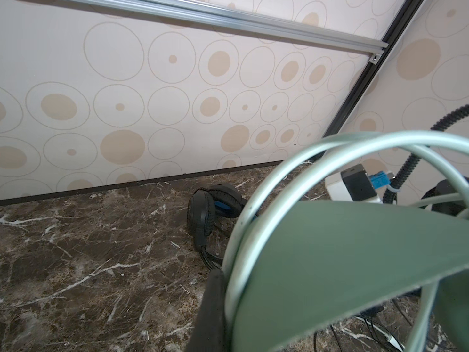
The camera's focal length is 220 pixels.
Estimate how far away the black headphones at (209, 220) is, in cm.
48.5
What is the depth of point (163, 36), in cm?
43.3
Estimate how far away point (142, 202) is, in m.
0.57
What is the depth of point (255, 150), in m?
0.79
